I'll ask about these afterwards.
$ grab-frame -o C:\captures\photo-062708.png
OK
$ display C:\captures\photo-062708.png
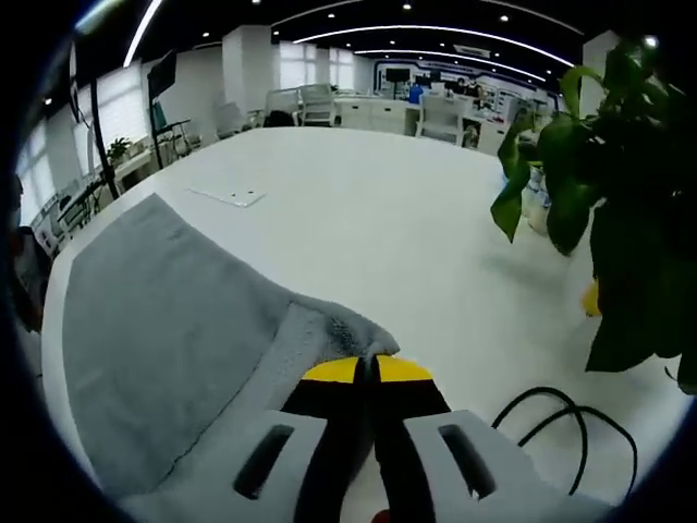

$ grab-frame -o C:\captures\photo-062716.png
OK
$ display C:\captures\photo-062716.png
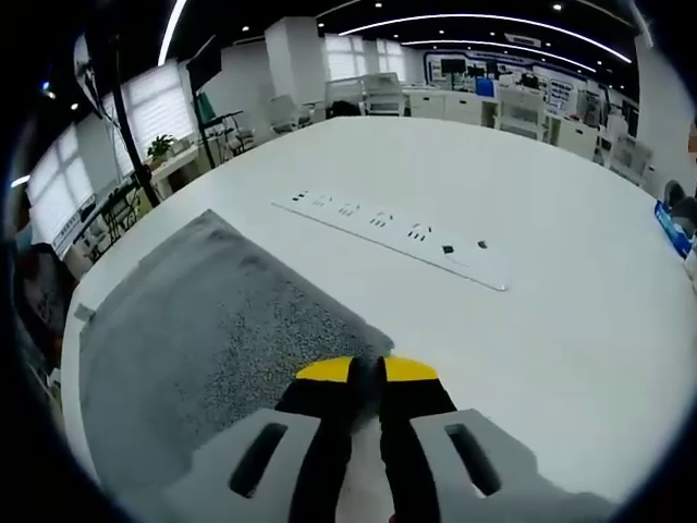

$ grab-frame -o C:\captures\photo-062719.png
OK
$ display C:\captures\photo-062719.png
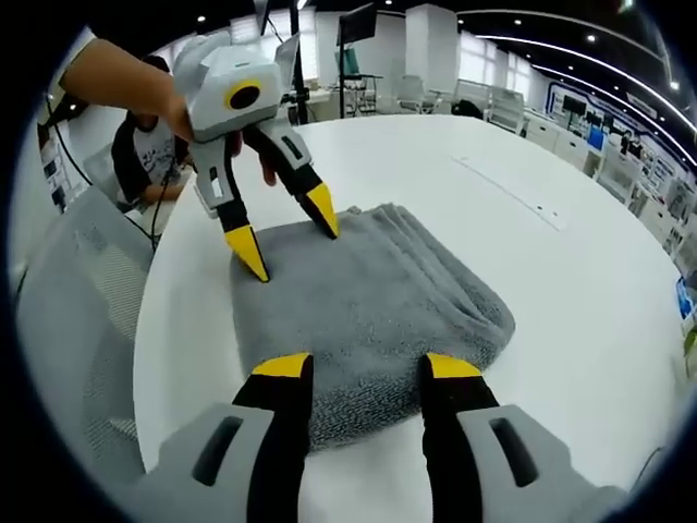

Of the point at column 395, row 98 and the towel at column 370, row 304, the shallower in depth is the towel at column 370, row 304.
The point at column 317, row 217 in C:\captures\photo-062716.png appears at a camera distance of 259 mm.
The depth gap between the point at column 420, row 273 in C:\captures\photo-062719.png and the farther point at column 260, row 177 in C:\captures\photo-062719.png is 213 mm.
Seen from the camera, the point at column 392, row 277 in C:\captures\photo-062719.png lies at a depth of 166 mm.
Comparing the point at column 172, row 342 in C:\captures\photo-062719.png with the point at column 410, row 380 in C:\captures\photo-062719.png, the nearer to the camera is the point at column 410, row 380 in C:\captures\photo-062719.png.
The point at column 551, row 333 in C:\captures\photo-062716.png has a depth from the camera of 116 mm.
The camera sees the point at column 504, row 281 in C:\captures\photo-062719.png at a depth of 197 mm.
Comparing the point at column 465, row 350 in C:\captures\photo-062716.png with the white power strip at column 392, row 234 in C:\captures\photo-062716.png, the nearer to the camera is the point at column 465, row 350 in C:\captures\photo-062716.png.
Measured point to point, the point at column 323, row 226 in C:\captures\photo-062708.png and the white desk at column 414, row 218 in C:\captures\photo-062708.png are 121 mm apart.
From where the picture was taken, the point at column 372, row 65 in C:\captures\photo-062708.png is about 5547 mm away.
